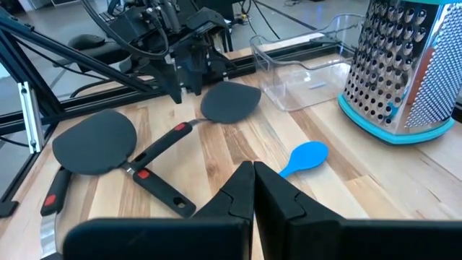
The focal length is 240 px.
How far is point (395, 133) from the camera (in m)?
0.332
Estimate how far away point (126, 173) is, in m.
0.388
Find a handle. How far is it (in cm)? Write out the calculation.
Location: (146, 178)
Edge pixels: (159, 199), (169, 185)
Apparent size = √((169 - 159)² + (199 - 185)²) = 17 px
True size ≈ 2.3 cm
Depth = focal length · true size / apparent size = 240 · 2.3 / 17 = 32.5 cm
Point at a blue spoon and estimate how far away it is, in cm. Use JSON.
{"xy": [308, 155], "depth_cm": 34.3}
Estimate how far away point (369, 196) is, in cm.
29.3
